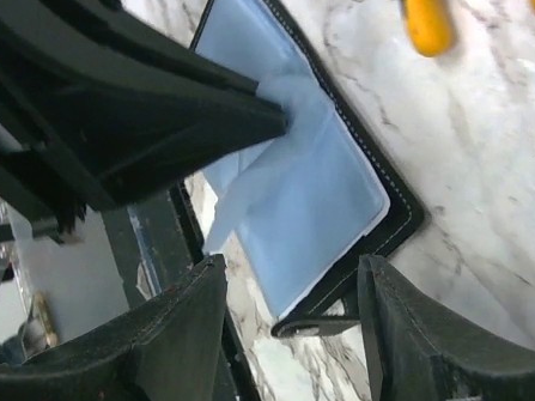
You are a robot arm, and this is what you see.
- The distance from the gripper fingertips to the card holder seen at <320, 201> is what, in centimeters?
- 5.4 cm
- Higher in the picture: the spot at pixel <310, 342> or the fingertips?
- The fingertips
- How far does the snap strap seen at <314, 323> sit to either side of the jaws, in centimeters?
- Right by 0.6 cm
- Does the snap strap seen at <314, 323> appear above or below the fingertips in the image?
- Below
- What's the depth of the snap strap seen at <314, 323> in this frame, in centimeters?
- 19.4 cm
